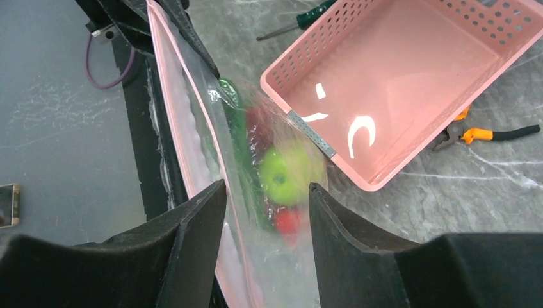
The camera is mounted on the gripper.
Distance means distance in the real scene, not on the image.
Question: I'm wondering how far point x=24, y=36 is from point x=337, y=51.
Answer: ~65.5 cm

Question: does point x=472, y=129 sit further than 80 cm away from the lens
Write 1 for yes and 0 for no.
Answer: 0

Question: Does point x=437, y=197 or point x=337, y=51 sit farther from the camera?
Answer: The farther one is point x=337, y=51.

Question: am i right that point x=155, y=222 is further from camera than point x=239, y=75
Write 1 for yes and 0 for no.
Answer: 0

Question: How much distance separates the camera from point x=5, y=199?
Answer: 51.4 cm, roughly.

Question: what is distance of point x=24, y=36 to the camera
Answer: Roughly 58.5 cm.

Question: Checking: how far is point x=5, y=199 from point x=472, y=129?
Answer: The distance is about 79.5 cm.

